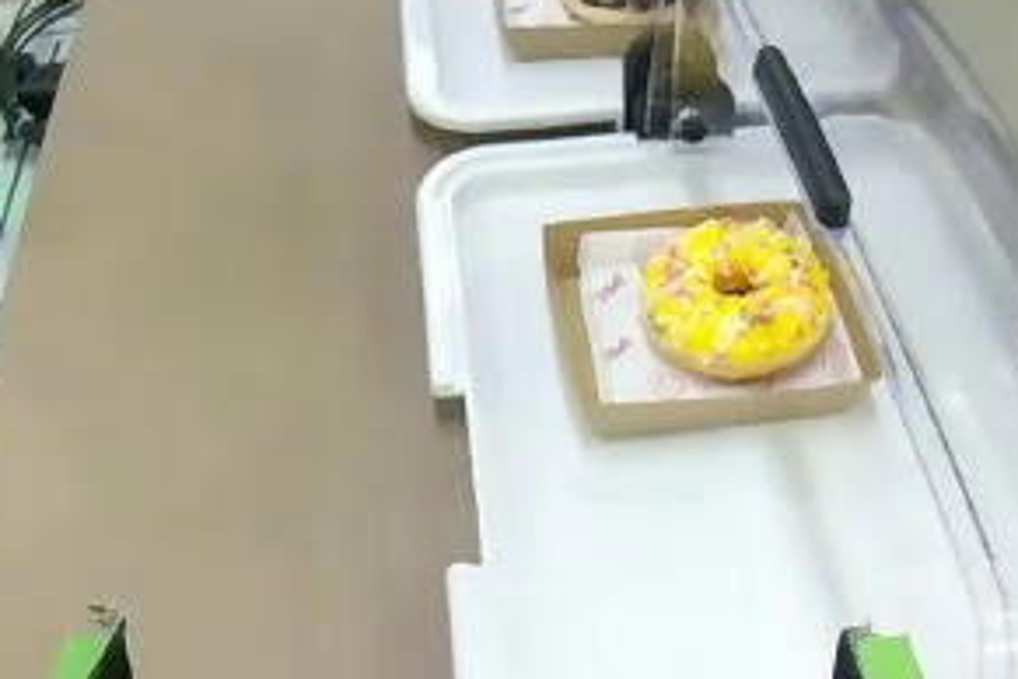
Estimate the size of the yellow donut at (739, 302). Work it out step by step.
Actual size: about 9.1 cm
Opposite edges: (645, 299), (830, 299)
Size in the image = 830 - 645 = 185 px
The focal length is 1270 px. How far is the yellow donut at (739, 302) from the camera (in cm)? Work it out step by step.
Depth = focal length * actual size / size in the image = 1270 * 9.1 / 185 = 62.5 cm
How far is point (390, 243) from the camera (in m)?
0.701
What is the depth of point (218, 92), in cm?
82.6
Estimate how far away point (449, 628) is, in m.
0.526
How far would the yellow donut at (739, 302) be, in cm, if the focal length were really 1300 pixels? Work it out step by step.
Depth = focal length * actual size / size in the image = 1300 * 9.1 / 185 = 63.9 cm
